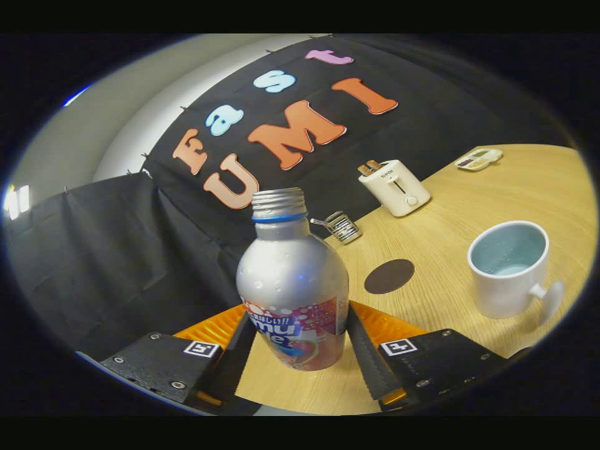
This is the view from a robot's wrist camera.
From the camera, how far is the surface at (x=204, y=202)? I need it in cm. Number only.
118.1
Find the distance between the surface at (x=204, y=202) and the surface at (x=312, y=384). I need it in cm. Number only.
123.0
Roughly how much farther back than the surface at (x=312, y=384) is the surface at (x=458, y=235)? I need it in cm. Number only.
8.2
